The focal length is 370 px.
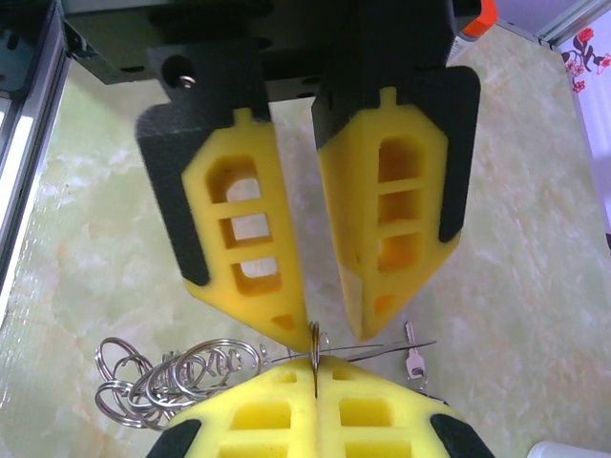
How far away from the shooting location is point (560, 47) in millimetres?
691

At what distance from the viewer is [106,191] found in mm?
293

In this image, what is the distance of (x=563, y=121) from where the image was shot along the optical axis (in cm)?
59.3

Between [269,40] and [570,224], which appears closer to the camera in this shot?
[269,40]

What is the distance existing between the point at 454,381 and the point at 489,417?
0.054 metres

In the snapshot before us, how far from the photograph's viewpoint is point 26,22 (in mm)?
295

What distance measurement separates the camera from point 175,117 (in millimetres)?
71

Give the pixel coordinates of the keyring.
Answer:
[205, 366]

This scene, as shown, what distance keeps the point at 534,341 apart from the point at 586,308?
4.69 inches

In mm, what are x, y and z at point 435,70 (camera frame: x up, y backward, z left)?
(33, -76, -26)

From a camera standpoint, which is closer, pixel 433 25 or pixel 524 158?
pixel 433 25

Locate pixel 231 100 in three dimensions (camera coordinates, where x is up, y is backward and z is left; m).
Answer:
(0.025, -0.072, 0.015)

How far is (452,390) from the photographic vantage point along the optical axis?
36.8cm

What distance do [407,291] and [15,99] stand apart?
338 millimetres

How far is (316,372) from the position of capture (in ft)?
0.266

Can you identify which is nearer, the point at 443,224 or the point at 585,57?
the point at 443,224

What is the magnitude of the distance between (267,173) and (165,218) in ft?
0.077

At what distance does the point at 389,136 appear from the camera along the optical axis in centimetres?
8.0
